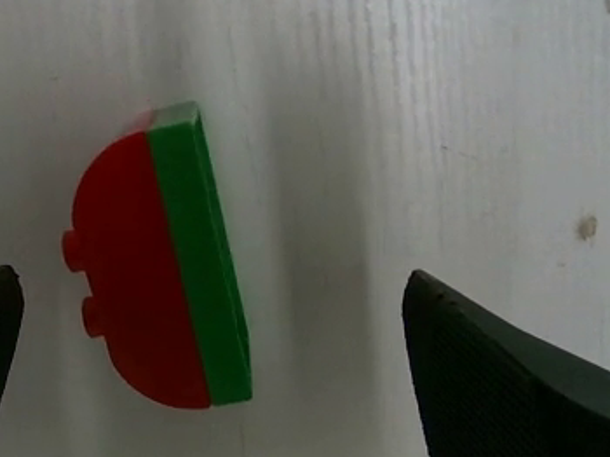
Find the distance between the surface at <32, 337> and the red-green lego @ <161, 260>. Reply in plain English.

Straight-line distance, the surface at <32, 337> to the red-green lego @ <161, 260>: 6.1 cm.

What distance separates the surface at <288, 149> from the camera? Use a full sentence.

Looking through the camera, the surface at <288, 149> is about 16.8 cm away.

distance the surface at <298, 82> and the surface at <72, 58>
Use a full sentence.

The straight-line distance between the surface at <298, 82> and the surface at <72, 58> is 5.4 cm.

